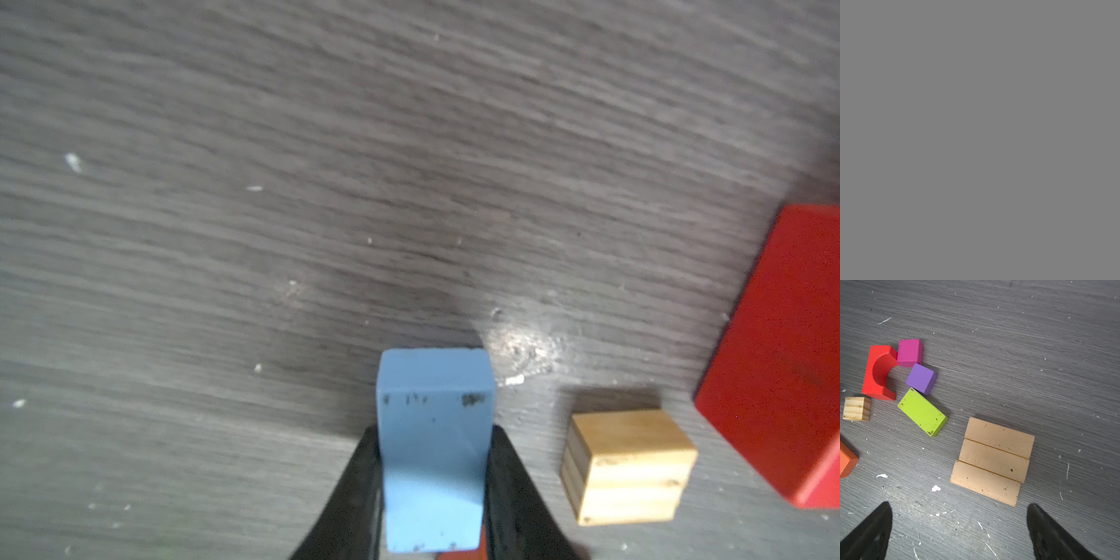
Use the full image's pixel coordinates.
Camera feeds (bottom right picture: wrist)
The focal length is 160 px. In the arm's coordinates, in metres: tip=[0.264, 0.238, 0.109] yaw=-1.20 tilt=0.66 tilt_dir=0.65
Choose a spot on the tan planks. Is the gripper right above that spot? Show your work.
Tan planks: pixel (992, 460)
Spot straight below the gripper: (974, 482)
Gap right in the image ≈ 0.021 m
Gap up in the image ≈ 0.022 m
Image right, in the arm's axes = (cos(yaw), sin(yaw)) = (cos(-1.20), sin(-1.20)) = (0.362, -0.932)
Image up, in the arm's axes = (-sin(yaw), cos(yaw)) = (0.932, 0.362)
Move = gap right × image right + gap up × image up = 0.021 × (0.362, -0.932) + 0.022 × (0.932, 0.362) = (0.028, -0.012) m
Goal = tip + move = (0.264, 0.238) + (0.028, -0.012) = (0.292, 0.226) m
Length of the move = √(0.028² + (-0.012)²) = 0.030 m
Lined up (within 0.02 m)? 0.030 ≥ 0.02, so no
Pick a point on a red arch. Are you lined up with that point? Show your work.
Red arch: pixel (878, 373)
Spot straight below the gripper: (974, 482)
Gap right in the image ≈ -0.123 m
Gap up in the image ≈ 0.127 m
Image right, in the arm's axes = (cos(yaw), sin(yaw)) = (cos(-1.20), sin(-1.20)) = (0.362, -0.932)
Image up, in the arm's axes = (-sin(yaw), cos(yaw)) = (0.932, 0.362)
Move = gap right × image right + gap up × image up = -0.123 × (0.362, -0.932) + 0.127 × (0.932, 0.362) = (0.074, 0.161) m
Goal = tip + move = (0.264, 0.238) + (0.074, 0.161) = (0.338, 0.399) m
Length of the move = √(0.074² + 0.161²) = 0.177 m
Lined up (within 0.02 m)? 0.177 ≥ 0.02, so no
